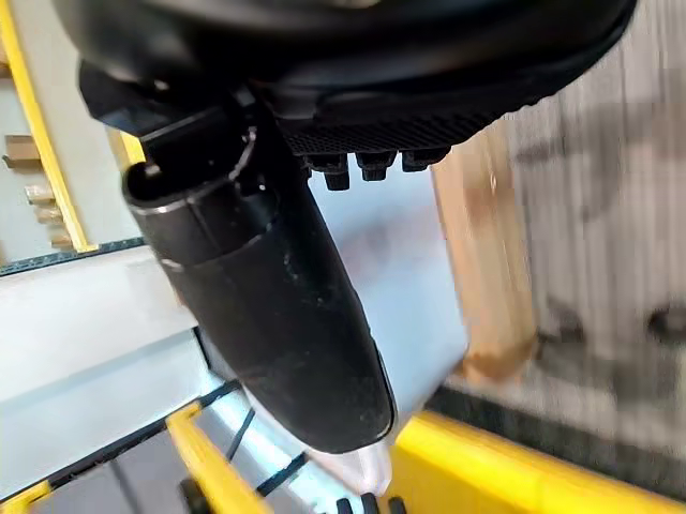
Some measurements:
Query: ok so point (609,423) and point (448,96), which one is further away from the camera in this shot
Result: point (609,423)
Query: Compute the depth of point (509,313) in camera coordinates.
Result: ~631 mm
Query: Depth reading at point (536,191)?
Result: ~592 mm
Query: Any idea how far point (536,191) is from point (448,96)?
Result: ~644 mm
Query: Find the depth of point (354,60).
Result: ~49 mm
Query: How much farther into the scene does point (498,139) lie than point (178,199)?
Result: ~558 mm
